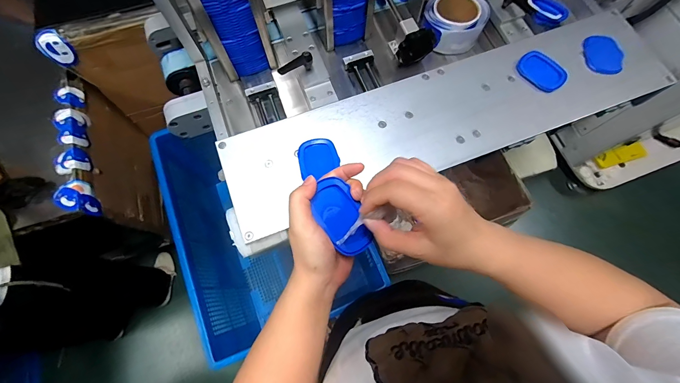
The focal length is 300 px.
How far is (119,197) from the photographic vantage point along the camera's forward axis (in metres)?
0.872

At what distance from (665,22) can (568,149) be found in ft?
1.964

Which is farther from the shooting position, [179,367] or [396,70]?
[179,367]

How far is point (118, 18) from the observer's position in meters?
0.767

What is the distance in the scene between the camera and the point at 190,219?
1.022 metres

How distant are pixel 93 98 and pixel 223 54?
2.068 ft

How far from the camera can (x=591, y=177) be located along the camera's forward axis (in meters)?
1.392

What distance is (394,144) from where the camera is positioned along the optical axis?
497mm

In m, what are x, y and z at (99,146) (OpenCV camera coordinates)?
(-0.676, -0.127, 0.843)

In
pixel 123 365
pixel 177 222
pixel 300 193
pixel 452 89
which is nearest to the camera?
pixel 300 193

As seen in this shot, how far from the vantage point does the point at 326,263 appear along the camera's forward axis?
277 millimetres

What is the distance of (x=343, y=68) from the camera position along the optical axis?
590 millimetres

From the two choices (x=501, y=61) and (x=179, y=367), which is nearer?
(x=501, y=61)

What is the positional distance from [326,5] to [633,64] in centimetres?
57.4

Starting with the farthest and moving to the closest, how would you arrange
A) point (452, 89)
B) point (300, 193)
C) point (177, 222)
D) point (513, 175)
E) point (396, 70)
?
point (513, 175), point (177, 222), point (396, 70), point (452, 89), point (300, 193)

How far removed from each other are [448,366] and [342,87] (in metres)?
0.501

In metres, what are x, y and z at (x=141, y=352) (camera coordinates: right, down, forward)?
(-0.839, 0.680, 1.269)

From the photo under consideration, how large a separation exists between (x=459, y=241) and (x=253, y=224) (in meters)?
0.311

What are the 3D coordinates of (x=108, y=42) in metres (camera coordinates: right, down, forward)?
(-0.608, -0.392, 0.788)

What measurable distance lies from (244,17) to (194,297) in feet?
2.508

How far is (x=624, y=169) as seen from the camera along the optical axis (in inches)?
55.22

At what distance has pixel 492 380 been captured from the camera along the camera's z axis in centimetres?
21.0

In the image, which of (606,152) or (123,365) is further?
(606,152)
